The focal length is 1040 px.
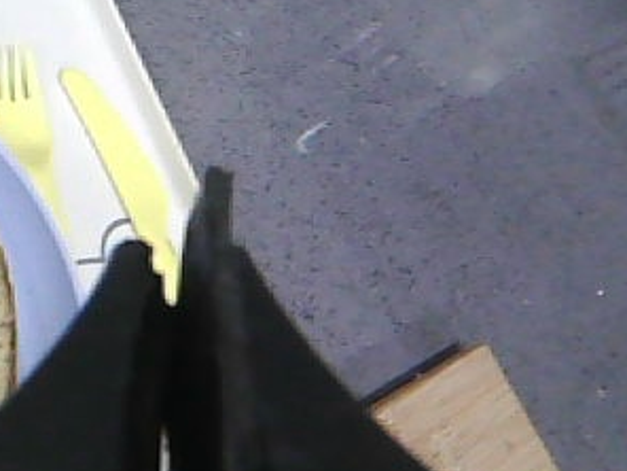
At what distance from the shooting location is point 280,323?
0.323 feet

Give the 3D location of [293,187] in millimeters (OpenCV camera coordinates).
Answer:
(-9, -23, 500)

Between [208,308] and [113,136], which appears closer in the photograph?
[208,308]

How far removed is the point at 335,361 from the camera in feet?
1.547

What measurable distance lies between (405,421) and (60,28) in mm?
222

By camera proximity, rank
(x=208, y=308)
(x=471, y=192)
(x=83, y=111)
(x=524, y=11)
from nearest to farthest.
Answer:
(x=208, y=308) < (x=83, y=111) < (x=471, y=192) < (x=524, y=11)

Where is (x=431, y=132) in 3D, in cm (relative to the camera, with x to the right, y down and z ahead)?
(6.6, -5.8, 59.0)

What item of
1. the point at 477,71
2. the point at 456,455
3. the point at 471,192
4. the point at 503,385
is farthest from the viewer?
the point at 477,71

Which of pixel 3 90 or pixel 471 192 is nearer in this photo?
pixel 3 90

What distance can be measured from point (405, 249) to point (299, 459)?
460mm

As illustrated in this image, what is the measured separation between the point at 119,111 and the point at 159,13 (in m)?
0.073

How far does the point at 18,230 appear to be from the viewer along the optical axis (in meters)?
0.359

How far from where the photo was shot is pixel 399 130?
571 millimetres

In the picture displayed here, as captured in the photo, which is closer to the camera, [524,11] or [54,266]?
[54,266]

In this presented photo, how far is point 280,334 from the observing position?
0.096m

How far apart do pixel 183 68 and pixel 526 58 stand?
28.5cm

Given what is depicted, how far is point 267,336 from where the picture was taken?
95 millimetres

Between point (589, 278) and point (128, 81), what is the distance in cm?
30.8

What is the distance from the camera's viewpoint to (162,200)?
43.6 centimetres

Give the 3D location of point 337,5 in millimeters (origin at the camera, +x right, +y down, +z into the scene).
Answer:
(15, -130, 585)

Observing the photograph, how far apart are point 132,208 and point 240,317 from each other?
0.334 meters

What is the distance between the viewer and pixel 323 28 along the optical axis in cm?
56.7

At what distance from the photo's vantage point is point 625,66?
2.511 ft
